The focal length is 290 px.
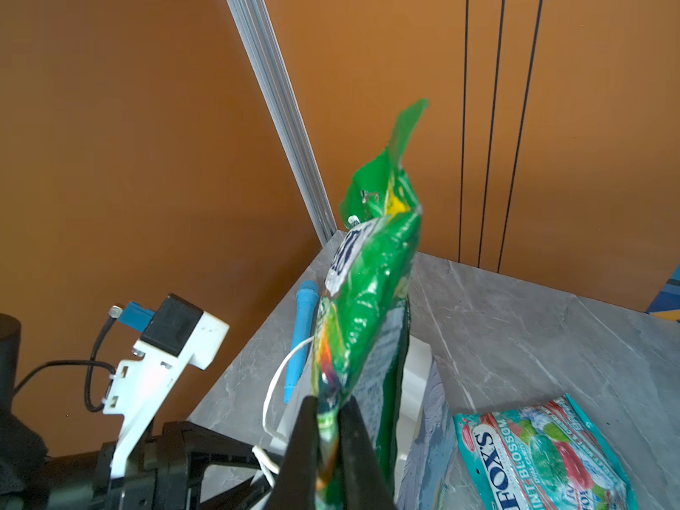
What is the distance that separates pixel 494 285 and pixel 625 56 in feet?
1.185

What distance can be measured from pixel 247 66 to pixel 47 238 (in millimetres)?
401

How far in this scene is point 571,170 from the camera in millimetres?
394

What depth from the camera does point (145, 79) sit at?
396 mm

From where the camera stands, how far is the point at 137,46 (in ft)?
1.240

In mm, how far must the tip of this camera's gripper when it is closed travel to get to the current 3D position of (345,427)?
18

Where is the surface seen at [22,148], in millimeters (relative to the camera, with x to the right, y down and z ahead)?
(-374, -117, 317)

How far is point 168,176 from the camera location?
17.85 inches

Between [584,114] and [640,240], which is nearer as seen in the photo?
[584,114]

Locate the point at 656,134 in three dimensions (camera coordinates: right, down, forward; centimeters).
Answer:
(34.7, -12.4, 32.7)

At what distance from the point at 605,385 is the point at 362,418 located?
1.685 ft

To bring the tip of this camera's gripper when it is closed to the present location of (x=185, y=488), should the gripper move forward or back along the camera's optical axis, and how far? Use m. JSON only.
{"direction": "forward", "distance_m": 0.052}

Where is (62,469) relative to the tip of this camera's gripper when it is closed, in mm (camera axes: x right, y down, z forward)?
(-142, 58, 52)

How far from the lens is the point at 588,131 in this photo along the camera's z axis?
0.357m

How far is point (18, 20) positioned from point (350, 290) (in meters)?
0.481

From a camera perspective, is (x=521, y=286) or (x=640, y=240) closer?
(x=640, y=240)

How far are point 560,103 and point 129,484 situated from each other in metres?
0.508

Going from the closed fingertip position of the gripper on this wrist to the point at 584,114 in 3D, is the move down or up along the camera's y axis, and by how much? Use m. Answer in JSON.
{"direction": "up", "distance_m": 0.204}

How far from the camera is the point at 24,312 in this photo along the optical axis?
0.356 m

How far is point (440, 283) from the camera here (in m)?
0.599

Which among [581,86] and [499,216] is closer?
[581,86]

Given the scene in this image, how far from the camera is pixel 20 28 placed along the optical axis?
29.3cm

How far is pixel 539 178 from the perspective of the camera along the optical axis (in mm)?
423

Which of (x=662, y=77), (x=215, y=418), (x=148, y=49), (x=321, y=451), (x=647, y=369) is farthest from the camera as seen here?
(x=215, y=418)

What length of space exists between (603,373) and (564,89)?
1.211ft

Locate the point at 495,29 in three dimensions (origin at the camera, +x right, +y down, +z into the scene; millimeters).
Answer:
(181, -248, 337)

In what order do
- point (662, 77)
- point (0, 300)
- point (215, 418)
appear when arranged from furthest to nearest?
point (215, 418), point (0, 300), point (662, 77)
